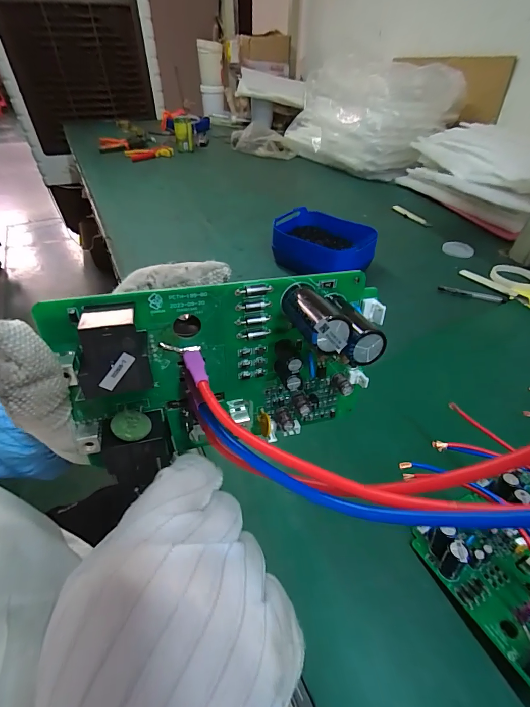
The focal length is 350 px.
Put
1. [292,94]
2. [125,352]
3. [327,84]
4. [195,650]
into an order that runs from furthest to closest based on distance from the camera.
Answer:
1. [292,94]
2. [327,84]
3. [125,352]
4. [195,650]

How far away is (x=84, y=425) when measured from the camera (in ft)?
0.551

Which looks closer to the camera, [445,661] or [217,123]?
[445,661]

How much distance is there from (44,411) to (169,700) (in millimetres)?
104

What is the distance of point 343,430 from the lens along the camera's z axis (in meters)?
0.439

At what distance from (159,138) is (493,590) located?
1765 mm

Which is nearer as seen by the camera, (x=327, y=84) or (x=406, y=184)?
(x=406, y=184)

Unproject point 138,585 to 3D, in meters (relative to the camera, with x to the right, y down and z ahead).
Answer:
(-0.038, 0.070, 0.105)

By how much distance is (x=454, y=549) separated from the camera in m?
0.301

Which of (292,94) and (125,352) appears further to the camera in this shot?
(292,94)

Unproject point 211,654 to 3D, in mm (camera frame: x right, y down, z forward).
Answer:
(-16, 90, 104)

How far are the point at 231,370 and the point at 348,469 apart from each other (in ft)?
0.935

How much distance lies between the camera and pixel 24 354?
11.9 centimetres

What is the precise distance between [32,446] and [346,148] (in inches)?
49.67

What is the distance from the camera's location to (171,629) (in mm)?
102

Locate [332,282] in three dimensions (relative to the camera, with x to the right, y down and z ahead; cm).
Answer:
(3.2, -3.4, 16.5)

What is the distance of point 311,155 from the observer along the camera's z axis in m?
1.280

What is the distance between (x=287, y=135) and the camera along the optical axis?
4.422ft

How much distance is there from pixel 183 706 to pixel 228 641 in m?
0.019

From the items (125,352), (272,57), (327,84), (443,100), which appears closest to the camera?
(125,352)

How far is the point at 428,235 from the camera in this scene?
860 millimetres

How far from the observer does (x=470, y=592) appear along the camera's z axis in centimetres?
30.4

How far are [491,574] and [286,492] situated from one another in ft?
0.668
